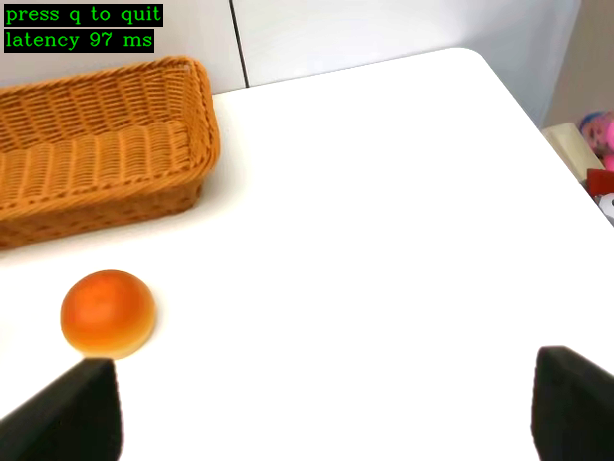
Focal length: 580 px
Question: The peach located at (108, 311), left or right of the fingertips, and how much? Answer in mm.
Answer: 144mm to the left

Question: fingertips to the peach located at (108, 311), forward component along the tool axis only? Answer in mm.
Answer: approximately 265mm

